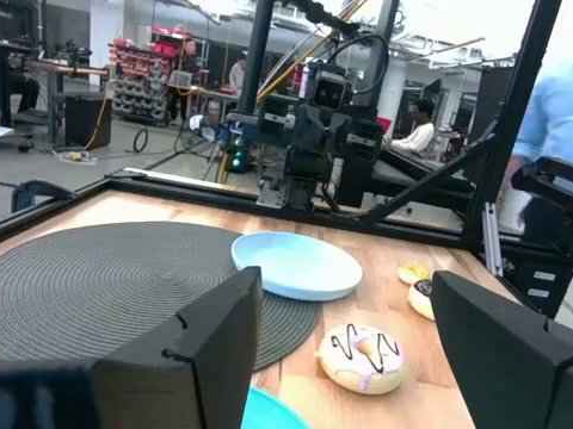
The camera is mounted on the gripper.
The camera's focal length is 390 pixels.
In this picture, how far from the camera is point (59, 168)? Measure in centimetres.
Roughly 338 cm.
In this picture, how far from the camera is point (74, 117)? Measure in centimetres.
Roughly 381 cm.
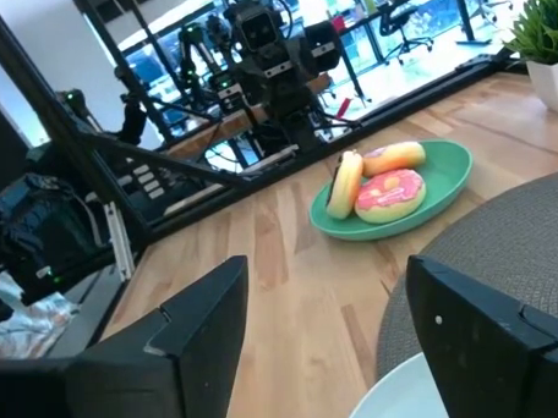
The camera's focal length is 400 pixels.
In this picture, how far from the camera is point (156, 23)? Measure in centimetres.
Roughly 348 cm.
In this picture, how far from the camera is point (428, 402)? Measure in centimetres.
Roughly 24 cm.
